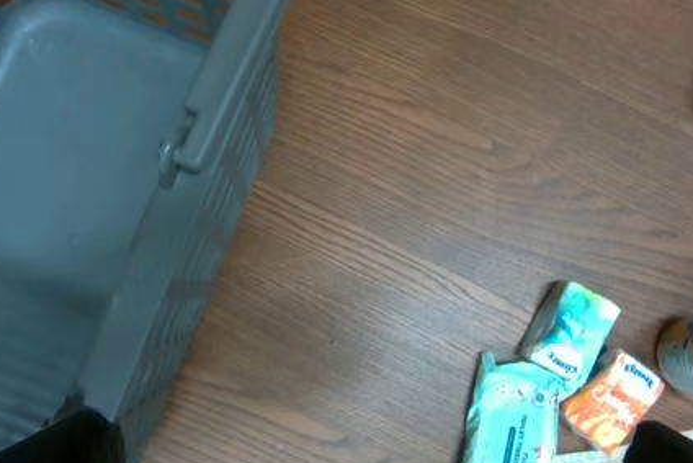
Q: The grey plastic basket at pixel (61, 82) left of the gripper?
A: yes
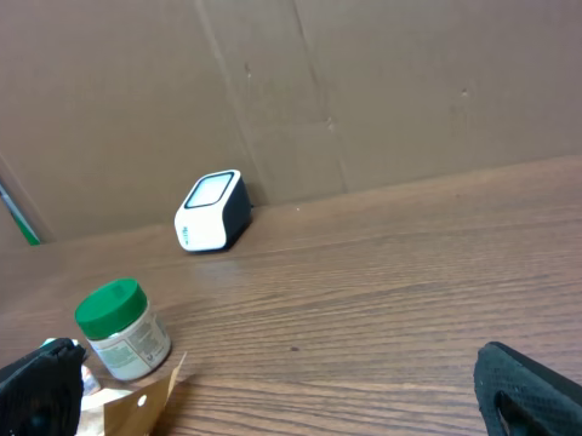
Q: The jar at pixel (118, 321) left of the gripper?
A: yes
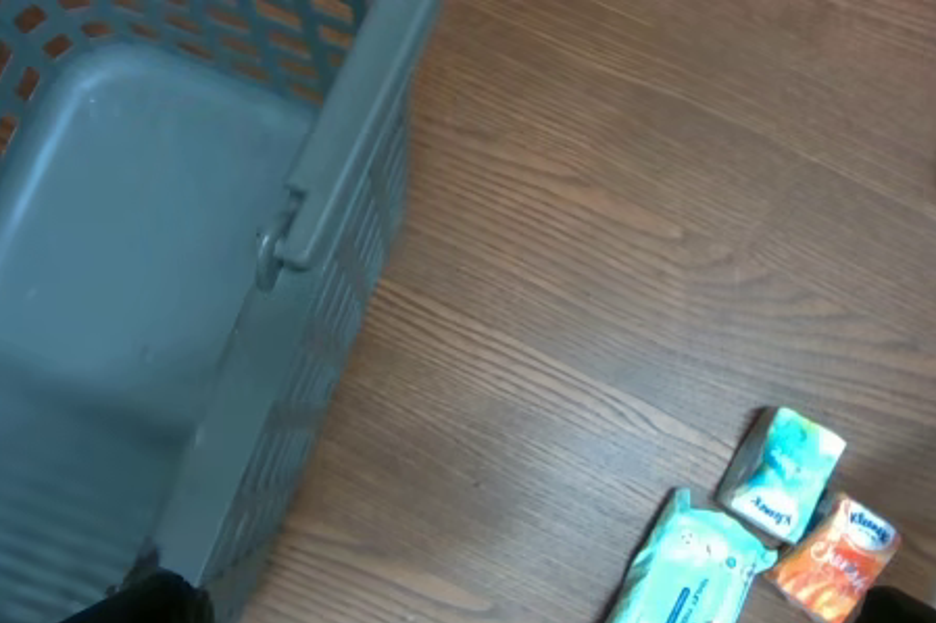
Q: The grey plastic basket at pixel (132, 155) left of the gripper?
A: yes
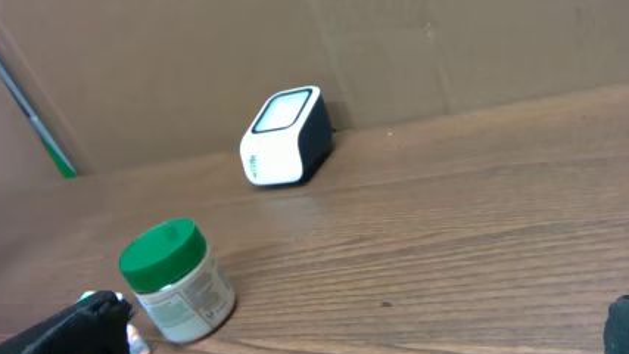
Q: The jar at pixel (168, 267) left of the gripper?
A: yes
